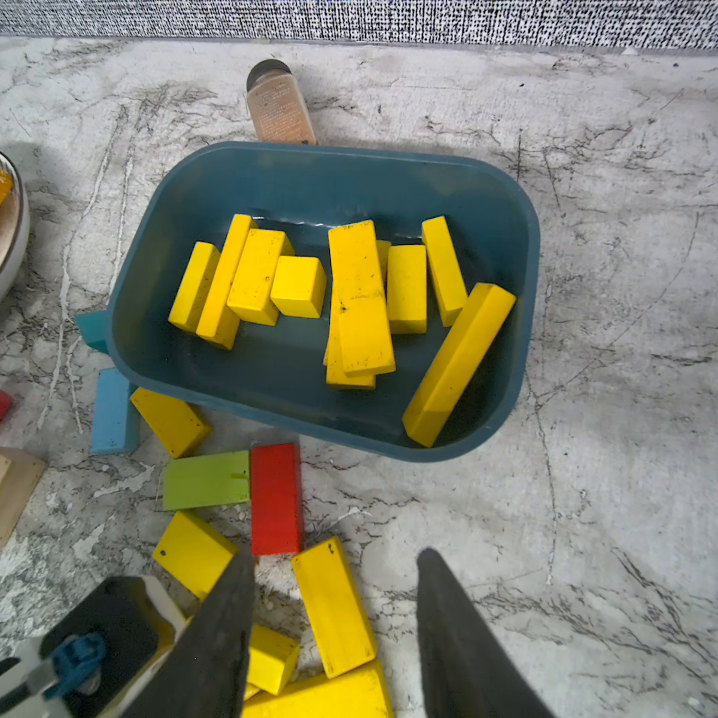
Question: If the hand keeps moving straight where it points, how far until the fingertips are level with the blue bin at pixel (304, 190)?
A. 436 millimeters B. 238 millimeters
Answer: B

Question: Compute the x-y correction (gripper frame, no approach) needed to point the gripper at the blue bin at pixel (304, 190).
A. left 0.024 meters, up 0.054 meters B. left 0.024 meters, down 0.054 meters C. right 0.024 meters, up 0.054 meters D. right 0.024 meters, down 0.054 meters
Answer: A

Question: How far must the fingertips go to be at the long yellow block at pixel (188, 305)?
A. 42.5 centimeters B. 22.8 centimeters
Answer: B

